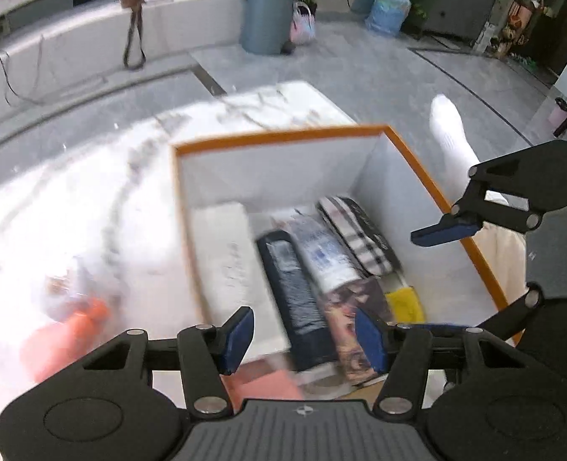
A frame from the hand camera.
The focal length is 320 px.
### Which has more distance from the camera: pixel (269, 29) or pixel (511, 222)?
pixel (269, 29)

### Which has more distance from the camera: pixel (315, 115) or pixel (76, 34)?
pixel (76, 34)

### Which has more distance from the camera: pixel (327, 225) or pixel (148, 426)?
pixel (327, 225)

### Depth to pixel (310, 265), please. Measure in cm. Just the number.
28.7

